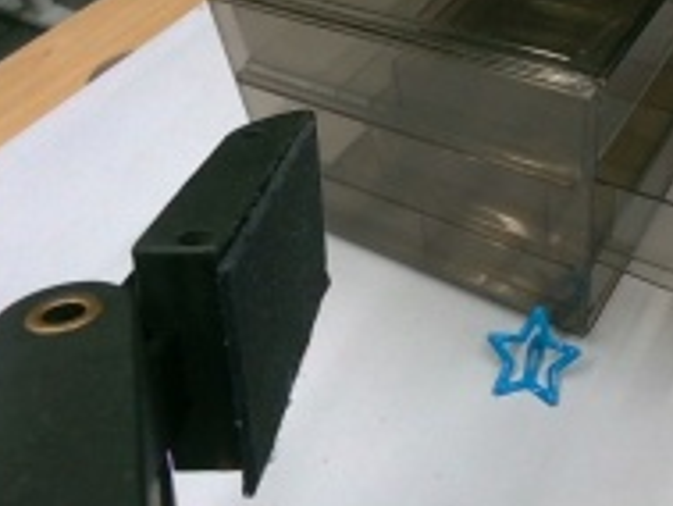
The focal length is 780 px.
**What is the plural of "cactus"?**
Cacti or cactuses

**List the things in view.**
Black gripper, blue star clip, clear smoky drawers, white surface

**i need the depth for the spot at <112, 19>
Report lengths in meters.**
approx. 0.505m

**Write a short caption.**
A black gripper reaches over a white surface near a star-shaped clip and a see-through drawer box.

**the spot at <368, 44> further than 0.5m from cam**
no

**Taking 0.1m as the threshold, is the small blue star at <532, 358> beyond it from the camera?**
yes

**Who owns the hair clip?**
I can't tell from the photo who owns it.

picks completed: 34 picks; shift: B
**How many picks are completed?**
34 picks have been completed.

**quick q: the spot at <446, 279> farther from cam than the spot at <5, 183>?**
no

